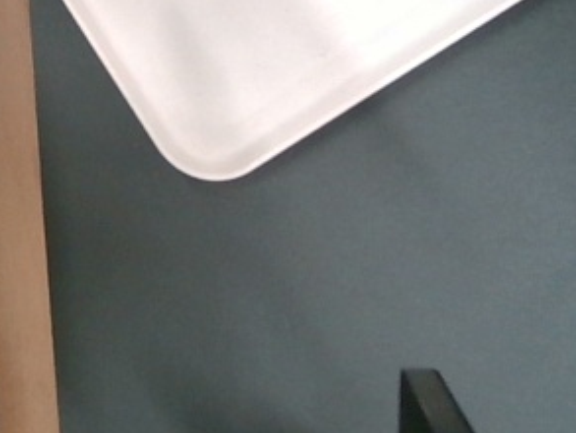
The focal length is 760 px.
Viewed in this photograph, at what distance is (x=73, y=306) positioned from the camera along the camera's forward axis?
0.416 metres

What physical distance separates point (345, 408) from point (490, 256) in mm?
108

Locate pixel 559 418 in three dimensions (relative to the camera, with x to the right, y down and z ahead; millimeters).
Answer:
(129, 95, 390)

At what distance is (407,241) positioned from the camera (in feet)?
1.241

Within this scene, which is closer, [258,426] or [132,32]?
[132,32]

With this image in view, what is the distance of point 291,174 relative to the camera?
1.240 feet

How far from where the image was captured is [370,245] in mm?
382

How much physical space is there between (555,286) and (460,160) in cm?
7.3

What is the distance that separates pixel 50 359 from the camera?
228mm

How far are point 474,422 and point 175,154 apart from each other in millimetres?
198

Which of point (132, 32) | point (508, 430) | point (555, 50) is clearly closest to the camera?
point (555, 50)

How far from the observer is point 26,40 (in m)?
0.216

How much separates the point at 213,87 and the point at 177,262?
0.095m

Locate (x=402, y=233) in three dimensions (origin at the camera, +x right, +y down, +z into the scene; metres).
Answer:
(0.054, 0.007, 0.378)

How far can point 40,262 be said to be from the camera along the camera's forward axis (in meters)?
0.223

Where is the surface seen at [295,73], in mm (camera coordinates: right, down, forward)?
(4, -69, 364)

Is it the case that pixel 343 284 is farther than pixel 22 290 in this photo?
Yes

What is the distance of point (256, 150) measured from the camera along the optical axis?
1.236ft

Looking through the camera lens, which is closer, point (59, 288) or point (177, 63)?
point (177, 63)

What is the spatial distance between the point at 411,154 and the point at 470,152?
2.7cm

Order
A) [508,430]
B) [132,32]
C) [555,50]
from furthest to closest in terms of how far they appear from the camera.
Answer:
[508,430] → [132,32] → [555,50]

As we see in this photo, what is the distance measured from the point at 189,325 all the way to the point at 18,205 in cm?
20.5

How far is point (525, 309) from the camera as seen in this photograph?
37.8cm
